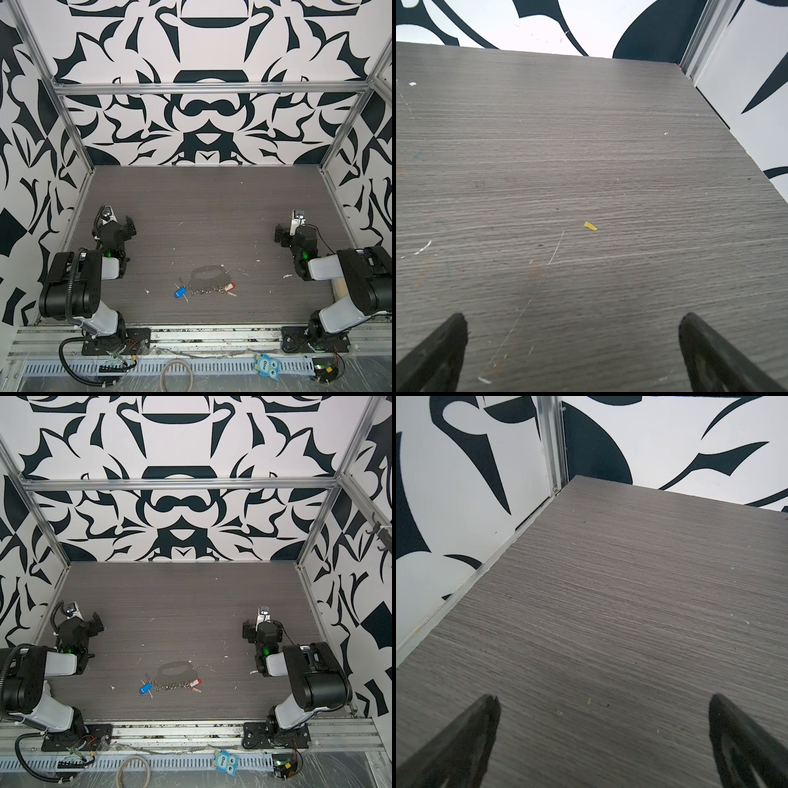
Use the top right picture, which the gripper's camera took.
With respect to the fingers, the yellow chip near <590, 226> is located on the right.
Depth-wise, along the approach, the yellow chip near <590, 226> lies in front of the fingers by 0.091 m.
